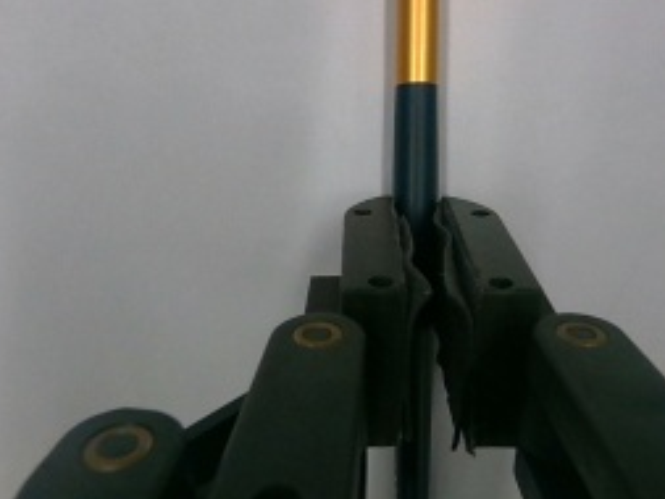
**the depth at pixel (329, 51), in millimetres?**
107 millimetres

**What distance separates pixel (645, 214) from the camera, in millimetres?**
107 millimetres

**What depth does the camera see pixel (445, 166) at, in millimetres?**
105 millimetres

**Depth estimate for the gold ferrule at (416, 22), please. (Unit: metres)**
0.102 metres

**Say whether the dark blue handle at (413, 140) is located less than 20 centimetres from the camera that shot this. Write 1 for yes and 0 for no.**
1

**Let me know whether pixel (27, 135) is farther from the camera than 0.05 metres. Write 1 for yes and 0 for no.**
1

